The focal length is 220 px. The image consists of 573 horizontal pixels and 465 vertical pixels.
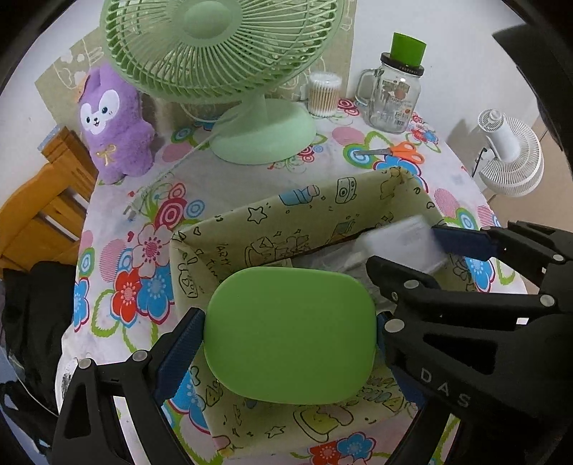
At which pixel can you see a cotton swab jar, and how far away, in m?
(324, 93), 0.296 m

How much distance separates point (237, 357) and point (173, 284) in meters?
0.062

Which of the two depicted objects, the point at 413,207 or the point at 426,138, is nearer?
the point at 413,207

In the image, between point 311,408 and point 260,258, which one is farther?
point 260,258

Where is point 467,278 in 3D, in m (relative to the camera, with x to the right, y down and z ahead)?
(0.129, 0.020, 0.119)

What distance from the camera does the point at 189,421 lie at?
0.160 metres

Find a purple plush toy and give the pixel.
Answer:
(115, 122)

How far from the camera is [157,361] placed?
65 mm

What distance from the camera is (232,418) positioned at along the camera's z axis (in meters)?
0.106

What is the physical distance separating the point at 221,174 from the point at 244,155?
42 mm

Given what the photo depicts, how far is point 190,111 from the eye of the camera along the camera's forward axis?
32.6cm

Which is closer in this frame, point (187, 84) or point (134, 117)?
point (187, 84)

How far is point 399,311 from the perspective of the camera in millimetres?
81

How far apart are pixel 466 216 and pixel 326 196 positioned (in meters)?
0.264

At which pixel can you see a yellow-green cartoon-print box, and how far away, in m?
(287, 222), 0.159 m

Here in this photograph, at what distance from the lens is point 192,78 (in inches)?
5.32

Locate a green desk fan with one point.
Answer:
(229, 57)

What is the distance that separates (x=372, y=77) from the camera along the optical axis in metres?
0.256

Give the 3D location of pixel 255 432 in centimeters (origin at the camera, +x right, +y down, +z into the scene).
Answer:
(-2.1, 11.6, 10.3)

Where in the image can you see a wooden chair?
[39, 211]

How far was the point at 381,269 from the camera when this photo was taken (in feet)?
0.375

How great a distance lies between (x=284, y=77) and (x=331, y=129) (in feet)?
0.568

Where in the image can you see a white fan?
[509, 157]
